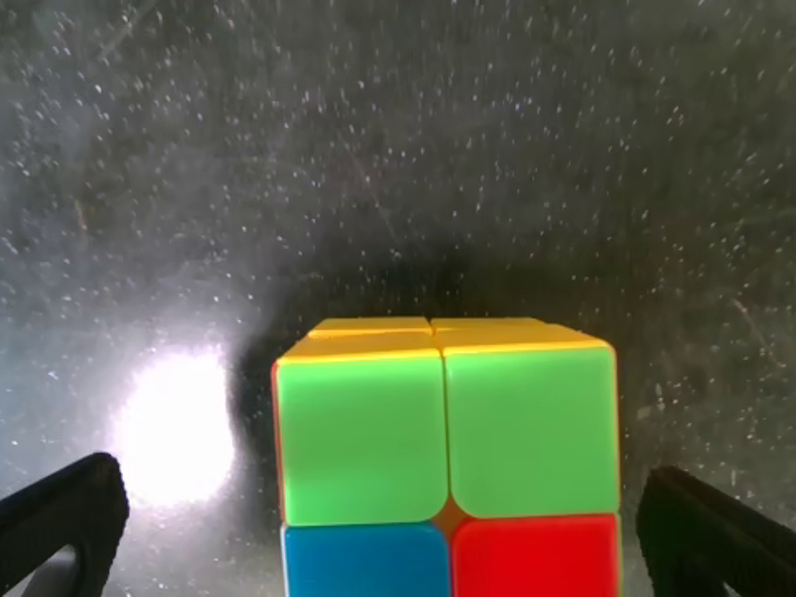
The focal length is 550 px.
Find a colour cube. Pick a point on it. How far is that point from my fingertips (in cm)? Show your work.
Where the fingertips would meet: pixel (383, 470), depth ≈ 9.9 cm
Colour cube: pixel (445, 417), depth ≈ 7.8 cm
Forward = object depth − fingertip depth = 7.8 − 9.9 = -2.1 cm
Right of the fingertips ≈ 0.9 cm
Down from the fingertips ≈ -1.4 cm
Total distance = √(forward² + right² + down²) = √((-2.1)² + 0.9² + (-1.4)²) = 2.7 cm
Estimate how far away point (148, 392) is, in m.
0.130
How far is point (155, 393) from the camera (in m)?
0.130
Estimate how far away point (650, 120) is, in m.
0.124
